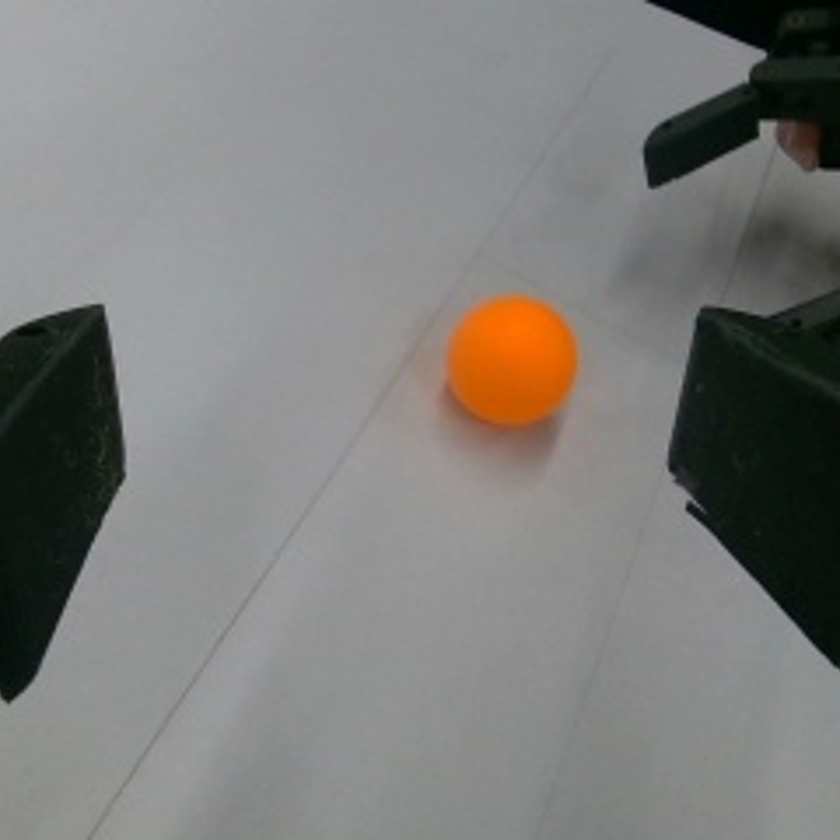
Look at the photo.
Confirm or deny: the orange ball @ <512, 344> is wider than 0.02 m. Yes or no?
Yes
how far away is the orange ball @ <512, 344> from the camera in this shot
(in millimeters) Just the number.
221
